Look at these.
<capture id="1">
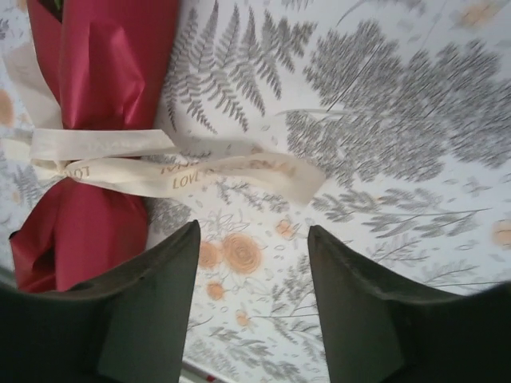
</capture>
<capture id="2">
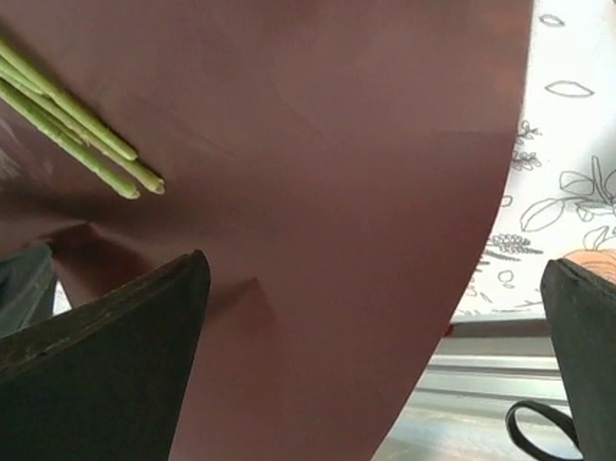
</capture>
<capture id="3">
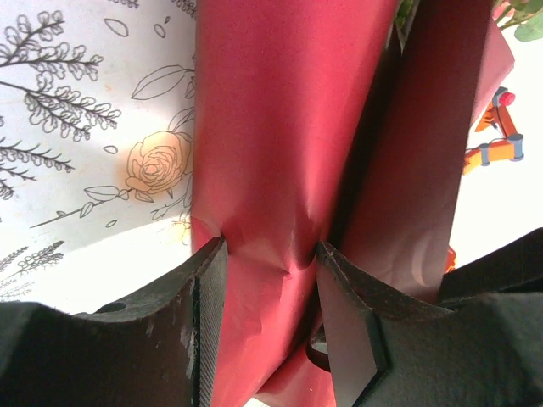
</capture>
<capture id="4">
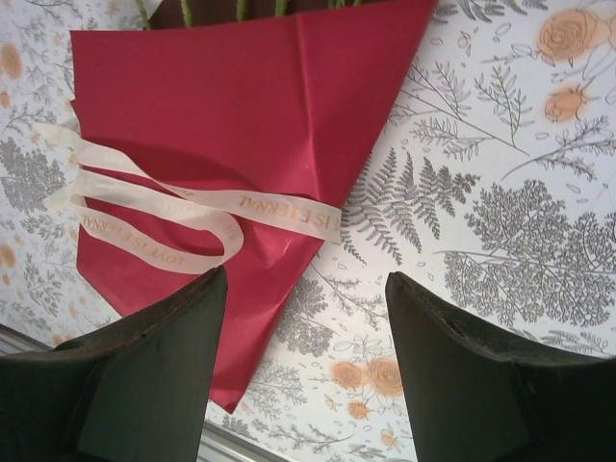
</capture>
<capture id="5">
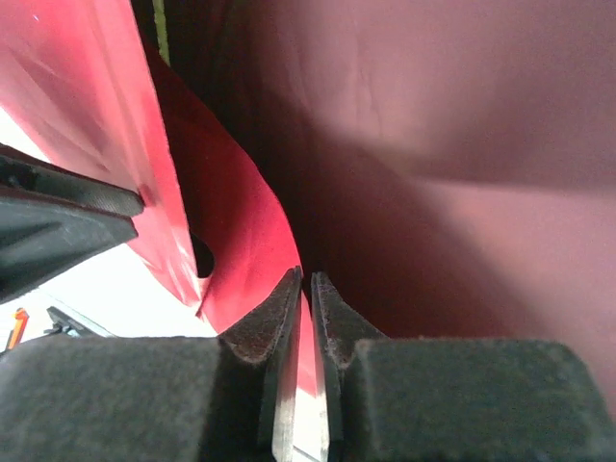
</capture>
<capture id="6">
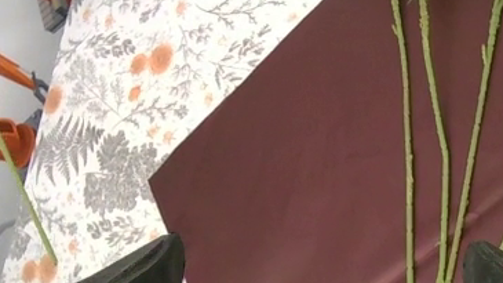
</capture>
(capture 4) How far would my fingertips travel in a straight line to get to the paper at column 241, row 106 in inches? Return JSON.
{"value_in": 7.2}
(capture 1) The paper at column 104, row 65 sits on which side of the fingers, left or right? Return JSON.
{"value": "left"}
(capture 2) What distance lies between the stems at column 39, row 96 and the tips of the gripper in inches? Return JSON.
{"value_in": 6.7}
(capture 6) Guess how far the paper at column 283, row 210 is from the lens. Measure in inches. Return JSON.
{"value_in": 20.5}
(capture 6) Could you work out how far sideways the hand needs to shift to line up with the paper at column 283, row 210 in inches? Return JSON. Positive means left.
{"left_in": 1.7}
